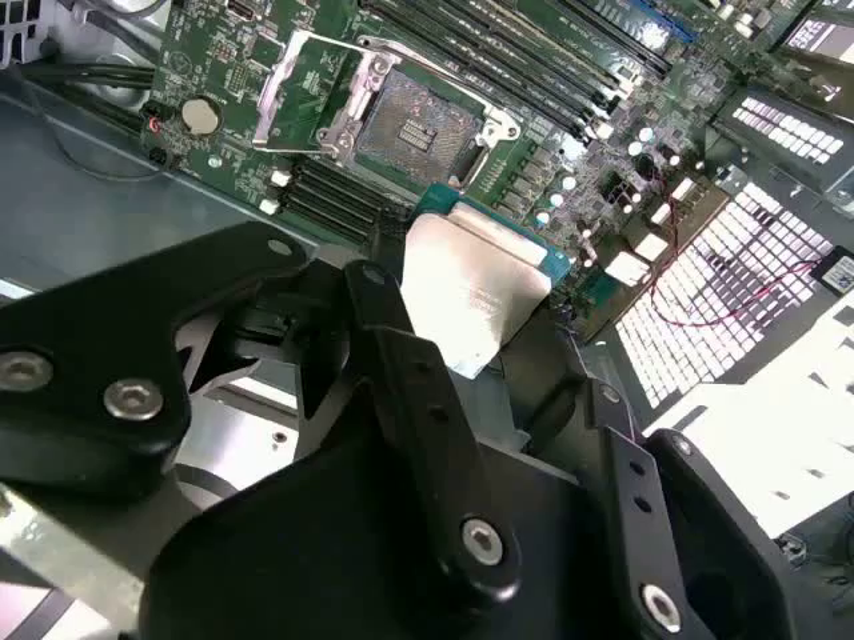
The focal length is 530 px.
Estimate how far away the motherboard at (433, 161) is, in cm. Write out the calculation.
Actual span ~ 32.3 cm
Opposite edges: (158, 161), (703, 161)
Apparent span = 703 - 158 = 545 px
Depth = focal length * actual span / apparent span = 530 * 32.3 / 545 = 31.4 cm
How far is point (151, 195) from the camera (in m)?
0.295
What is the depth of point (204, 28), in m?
0.278
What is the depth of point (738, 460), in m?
0.503
